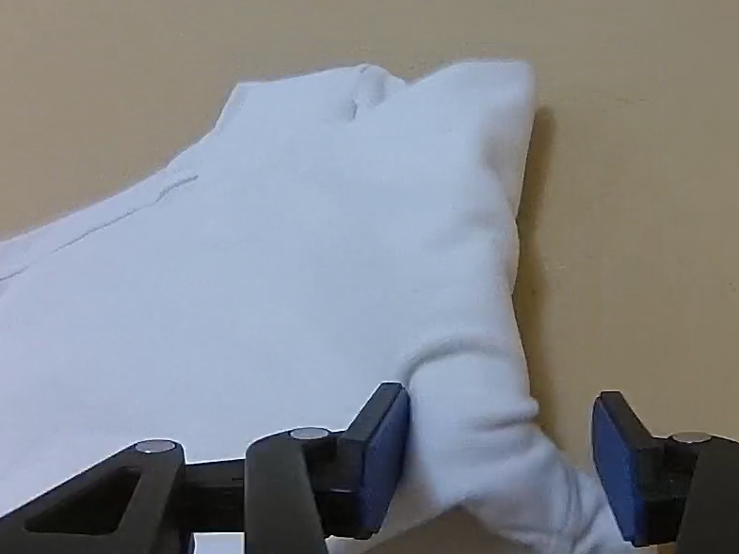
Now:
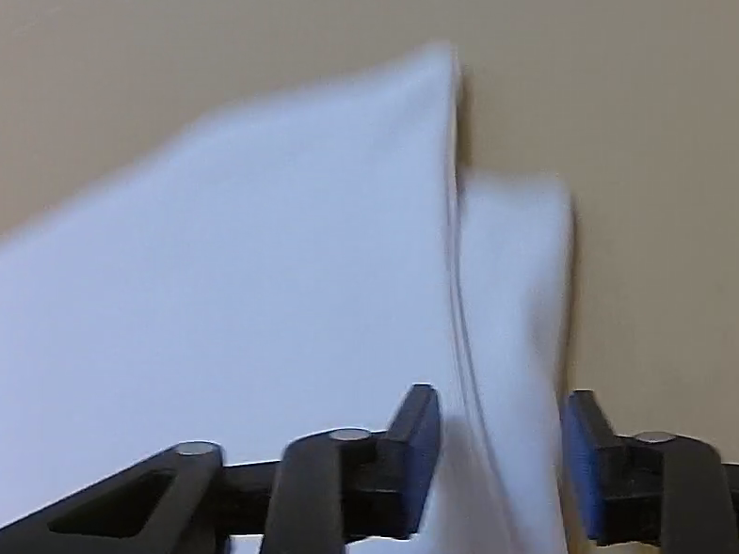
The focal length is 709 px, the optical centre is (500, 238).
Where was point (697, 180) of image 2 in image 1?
out of view
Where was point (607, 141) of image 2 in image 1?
out of view
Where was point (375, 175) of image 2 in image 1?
out of view
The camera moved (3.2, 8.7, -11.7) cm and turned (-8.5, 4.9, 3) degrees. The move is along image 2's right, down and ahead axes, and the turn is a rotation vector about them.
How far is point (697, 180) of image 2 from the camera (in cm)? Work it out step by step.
Same point in image 1: out of view, so can't triangulate
Estimated depth ≈ 25.8 cm
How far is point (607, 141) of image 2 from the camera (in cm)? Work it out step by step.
Same point in image 1: out of view, so can't triangulate
Estimated depth ≈ 27.7 cm
